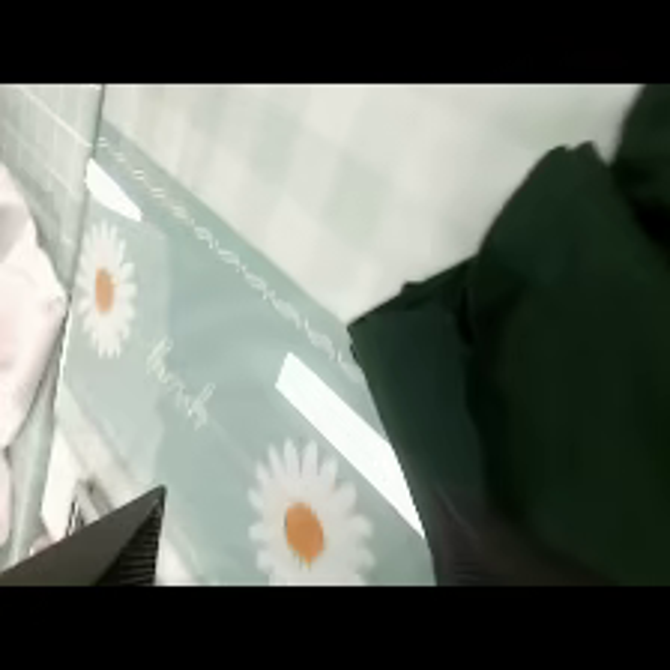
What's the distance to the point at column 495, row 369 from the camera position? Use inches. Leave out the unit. 11.1
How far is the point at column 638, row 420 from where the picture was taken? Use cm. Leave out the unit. 24.2
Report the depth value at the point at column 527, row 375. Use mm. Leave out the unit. 270
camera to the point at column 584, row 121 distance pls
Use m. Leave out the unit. 0.253
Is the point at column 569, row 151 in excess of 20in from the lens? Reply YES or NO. NO.
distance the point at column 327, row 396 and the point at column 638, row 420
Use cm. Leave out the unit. 17.4
